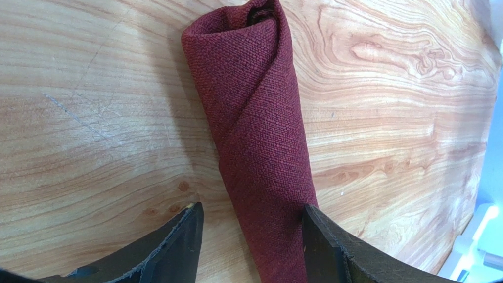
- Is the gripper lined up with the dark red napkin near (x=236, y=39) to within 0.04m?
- no
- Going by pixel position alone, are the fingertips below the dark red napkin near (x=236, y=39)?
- yes
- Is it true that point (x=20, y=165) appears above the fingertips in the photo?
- yes
